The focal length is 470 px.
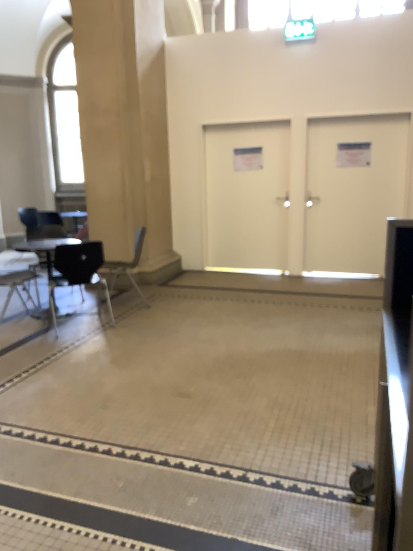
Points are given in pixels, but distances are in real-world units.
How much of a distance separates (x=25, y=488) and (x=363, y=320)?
313 centimetres

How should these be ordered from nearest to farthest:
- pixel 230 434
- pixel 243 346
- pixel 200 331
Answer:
pixel 230 434 → pixel 243 346 → pixel 200 331

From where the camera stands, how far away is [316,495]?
2.02 meters

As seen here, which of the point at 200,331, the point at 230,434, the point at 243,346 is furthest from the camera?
the point at 200,331

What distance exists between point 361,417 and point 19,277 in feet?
10.2

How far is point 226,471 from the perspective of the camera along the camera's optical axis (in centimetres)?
219

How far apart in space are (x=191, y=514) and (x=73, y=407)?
1186 mm

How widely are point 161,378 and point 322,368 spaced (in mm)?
1134

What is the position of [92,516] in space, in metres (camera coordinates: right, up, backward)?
(-0.47, -1.00, -1.93)

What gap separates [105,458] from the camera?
2.31 meters

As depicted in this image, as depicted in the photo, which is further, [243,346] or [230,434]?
[243,346]

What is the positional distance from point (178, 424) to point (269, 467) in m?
0.60

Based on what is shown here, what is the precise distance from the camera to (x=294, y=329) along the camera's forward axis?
13.5 ft

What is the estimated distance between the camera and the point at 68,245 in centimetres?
425

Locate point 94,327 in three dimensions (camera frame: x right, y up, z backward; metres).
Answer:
(-1.04, -0.49, -4.31)

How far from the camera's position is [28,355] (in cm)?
366

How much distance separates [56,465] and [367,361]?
7.28 ft

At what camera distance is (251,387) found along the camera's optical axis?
3.03 meters

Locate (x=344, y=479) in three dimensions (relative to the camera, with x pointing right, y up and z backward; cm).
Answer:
(62, -93, -212)

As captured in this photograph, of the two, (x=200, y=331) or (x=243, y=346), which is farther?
(x=200, y=331)

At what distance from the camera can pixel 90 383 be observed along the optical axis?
10.3 ft

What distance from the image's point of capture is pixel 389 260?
1.79 metres
